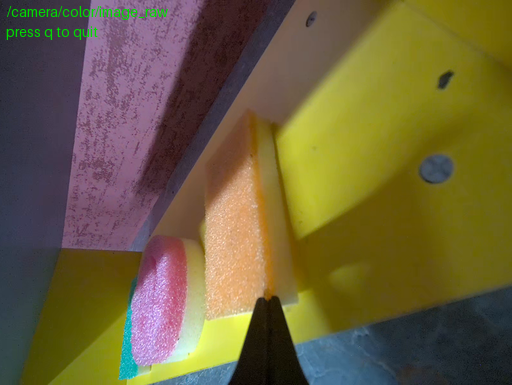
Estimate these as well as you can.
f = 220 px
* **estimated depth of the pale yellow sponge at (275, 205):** 0.127 m
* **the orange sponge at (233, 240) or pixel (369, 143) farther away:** the orange sponge at (233, 240)
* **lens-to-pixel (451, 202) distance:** 0.072 m
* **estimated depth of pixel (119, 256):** 0.405 m
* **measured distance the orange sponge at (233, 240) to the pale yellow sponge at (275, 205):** 0.032 m
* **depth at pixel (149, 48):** 0.271 m
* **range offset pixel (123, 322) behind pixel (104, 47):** 0.106 m
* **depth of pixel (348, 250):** 0.098 m
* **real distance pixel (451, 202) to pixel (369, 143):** 0.039 m
